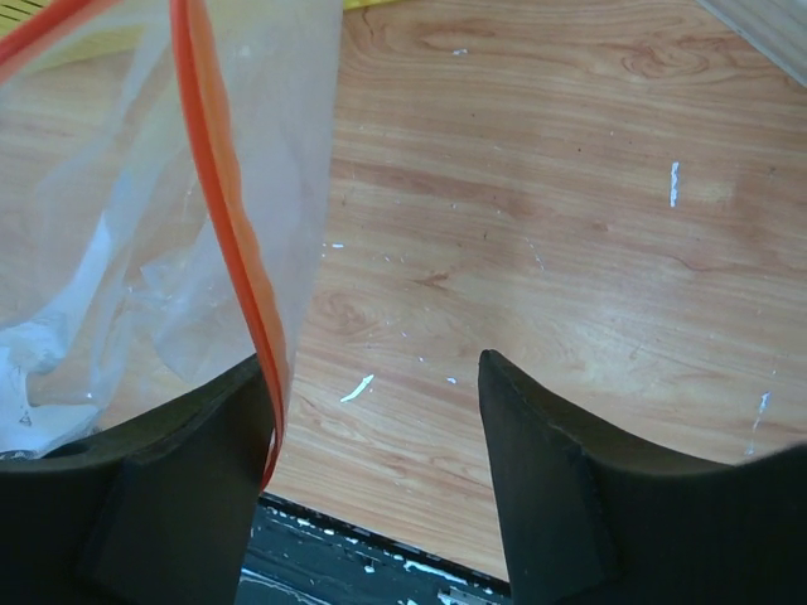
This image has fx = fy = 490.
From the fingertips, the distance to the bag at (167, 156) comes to 31.9 centimeters.
